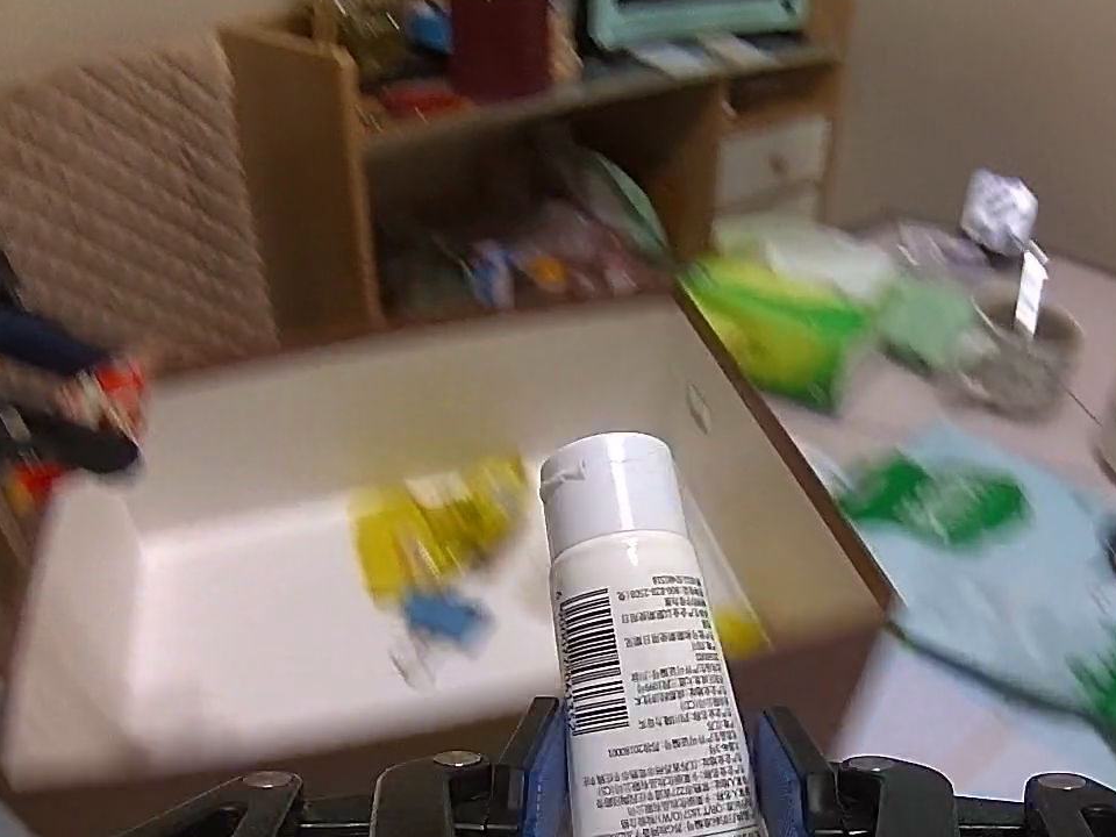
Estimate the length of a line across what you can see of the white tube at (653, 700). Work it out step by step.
Real span ≈ 2.7 cm
Opposite edges: (568, 707), (733, 694)
Apparent span = √((733 - 568)² + (707 - 694)²) = 166 px
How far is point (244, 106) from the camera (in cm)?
89.8
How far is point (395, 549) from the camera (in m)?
0.467
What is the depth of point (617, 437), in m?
0.158
